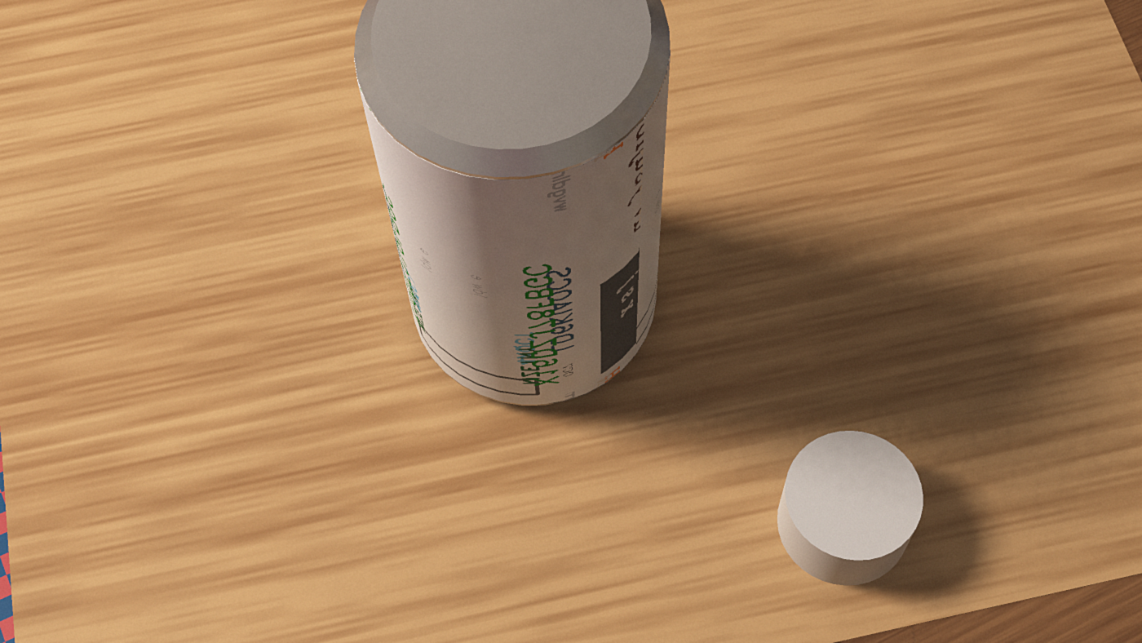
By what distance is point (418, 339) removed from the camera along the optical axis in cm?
44.0

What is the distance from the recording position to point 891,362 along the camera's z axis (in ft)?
1.426

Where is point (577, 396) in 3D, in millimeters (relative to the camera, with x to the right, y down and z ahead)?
(2, 20, 427)

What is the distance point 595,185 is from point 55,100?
0.214m

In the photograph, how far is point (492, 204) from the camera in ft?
1.098

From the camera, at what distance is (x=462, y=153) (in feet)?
1.064

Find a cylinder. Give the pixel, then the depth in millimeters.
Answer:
(849, 507), 395 millimeters

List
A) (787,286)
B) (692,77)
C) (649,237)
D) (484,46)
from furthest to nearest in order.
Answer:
(692,77) > (787,286) > (649,237) > (484,46)

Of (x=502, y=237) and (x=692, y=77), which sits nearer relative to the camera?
(x=502, y=237)

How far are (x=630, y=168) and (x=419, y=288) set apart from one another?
0.075 meters

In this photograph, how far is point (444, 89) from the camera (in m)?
0.330

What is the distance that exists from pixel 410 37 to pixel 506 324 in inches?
3.10

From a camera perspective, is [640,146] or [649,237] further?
[649,237]

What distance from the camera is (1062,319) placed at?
0.439 m

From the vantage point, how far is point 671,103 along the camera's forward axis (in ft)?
1.552

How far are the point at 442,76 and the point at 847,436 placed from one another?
0.143 meters

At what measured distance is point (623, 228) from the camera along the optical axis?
36.2 cm

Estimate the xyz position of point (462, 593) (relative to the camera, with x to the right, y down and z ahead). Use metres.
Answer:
(-0.027, 0.068, 0.409)
